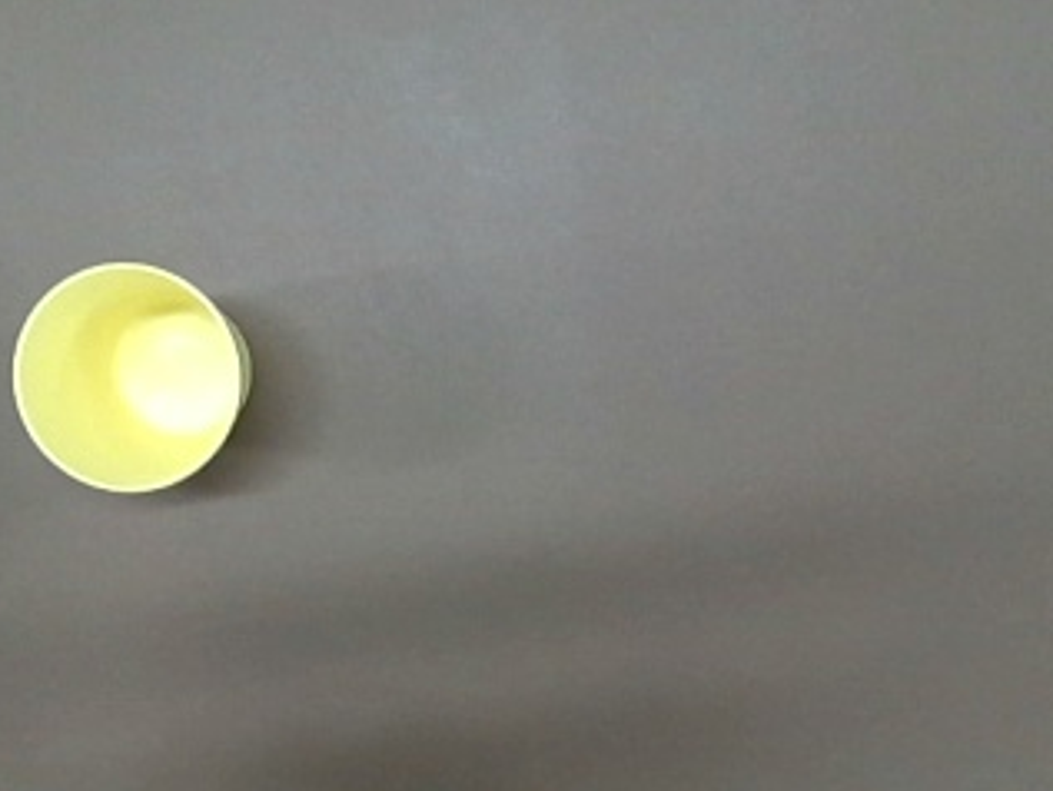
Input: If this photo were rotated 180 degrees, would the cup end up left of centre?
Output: no
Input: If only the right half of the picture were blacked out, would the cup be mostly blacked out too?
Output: no
